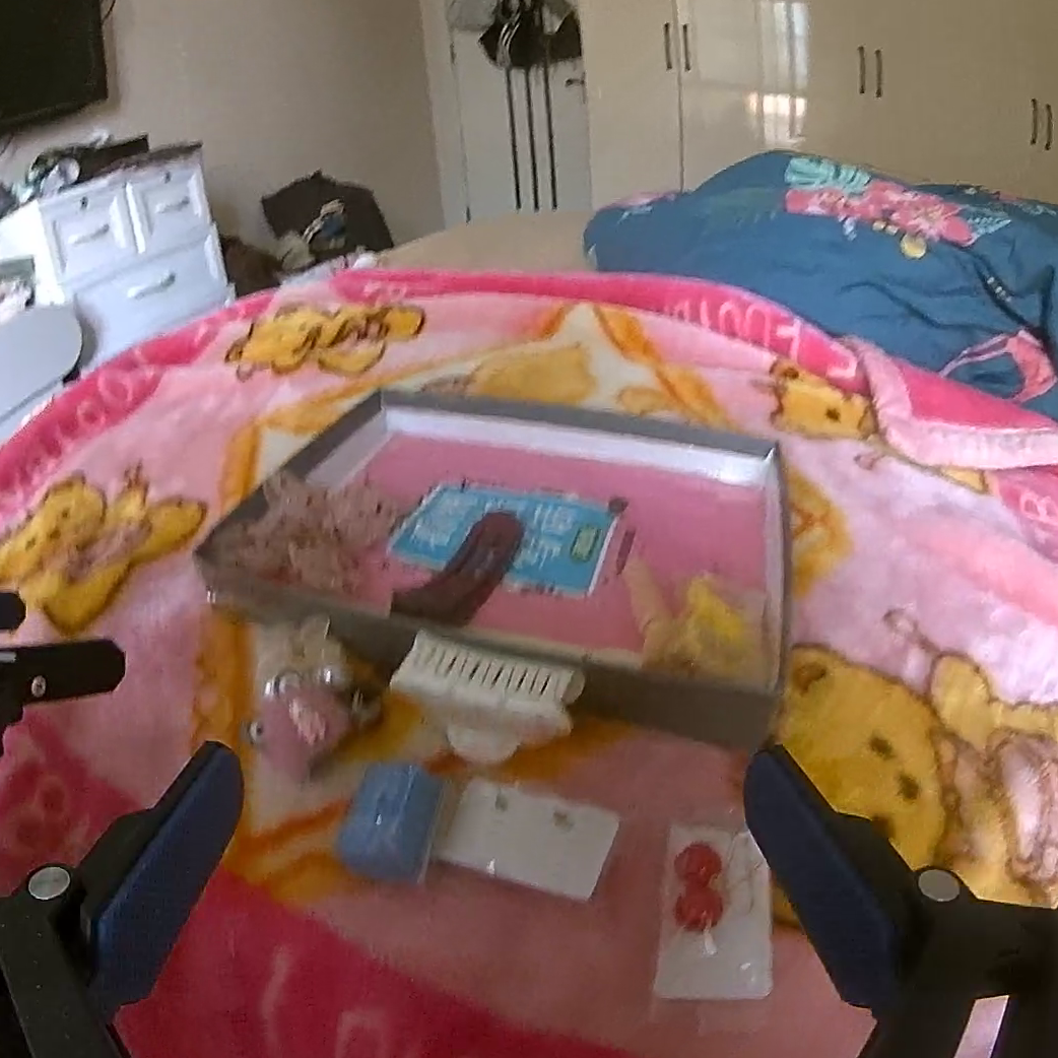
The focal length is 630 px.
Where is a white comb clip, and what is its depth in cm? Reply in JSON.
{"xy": [496, 707], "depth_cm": 24.2}
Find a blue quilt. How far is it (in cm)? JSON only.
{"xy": [879, 284], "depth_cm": 48.1}
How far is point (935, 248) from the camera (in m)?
0.442
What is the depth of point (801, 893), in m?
0.081
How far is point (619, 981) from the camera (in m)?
0.176
